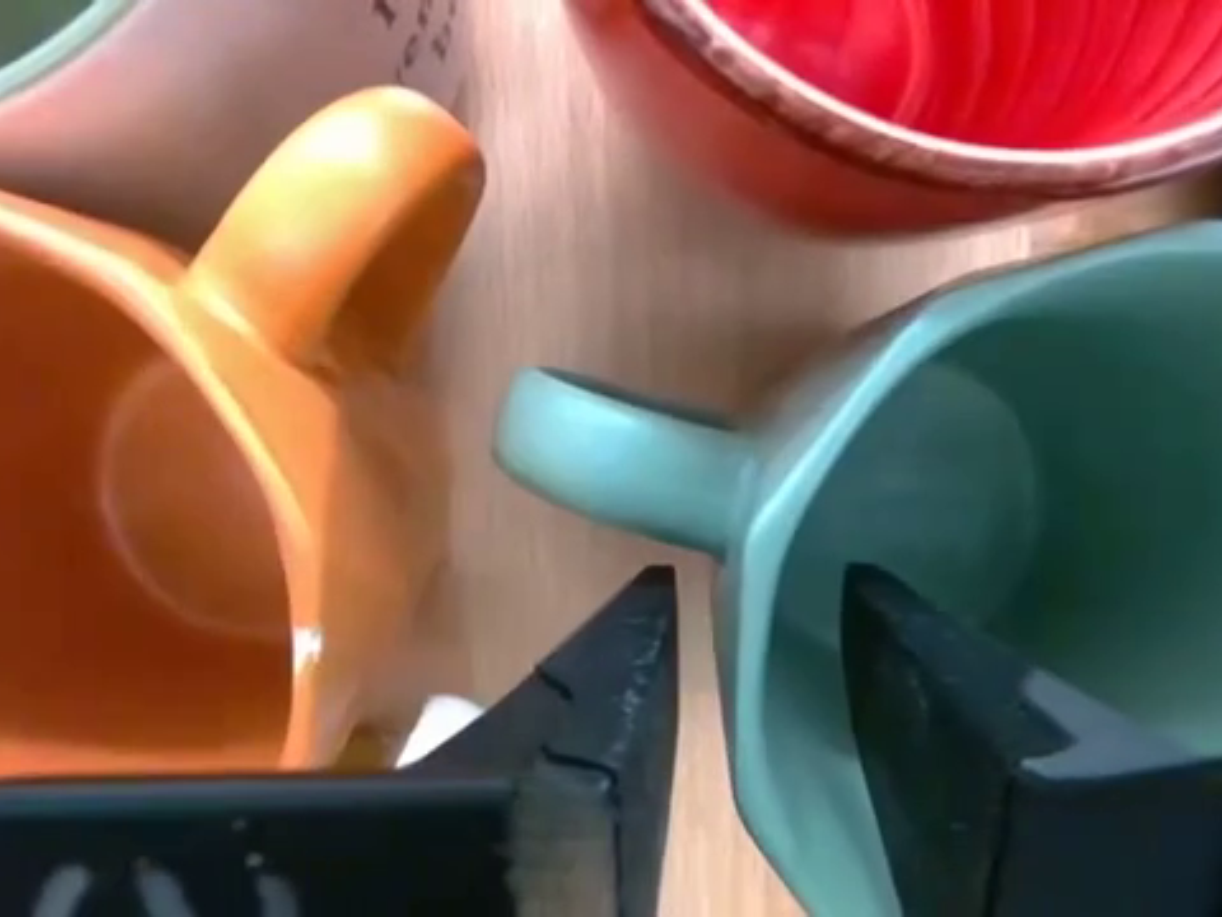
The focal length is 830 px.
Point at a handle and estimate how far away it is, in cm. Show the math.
Location: (635, 462)
Opposite edges: (600, 517), (640, 399)
Size in pixels = √((640 − 600)² + (517 − 399)²) = 125 px
Actual size ≈ 1.4 cm
Distance = focal length × actual size ÷ size in pixels = 830 × 1.4 ÷ 125 = 9.3 cm
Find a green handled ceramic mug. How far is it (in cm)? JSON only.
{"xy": [1144, 444], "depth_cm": 13.4}
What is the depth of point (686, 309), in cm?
17.1
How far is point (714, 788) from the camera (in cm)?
18.5
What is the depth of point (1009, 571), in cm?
17.4
